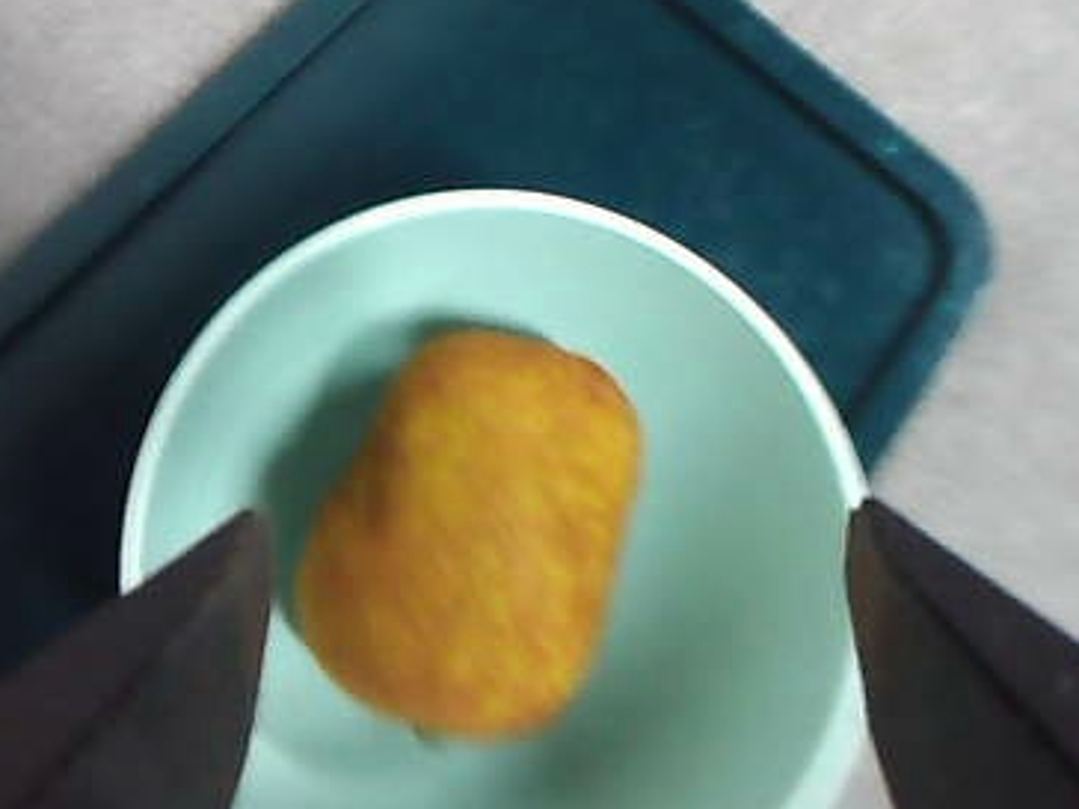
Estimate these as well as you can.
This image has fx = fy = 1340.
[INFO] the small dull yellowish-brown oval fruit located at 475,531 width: 52 millimeters
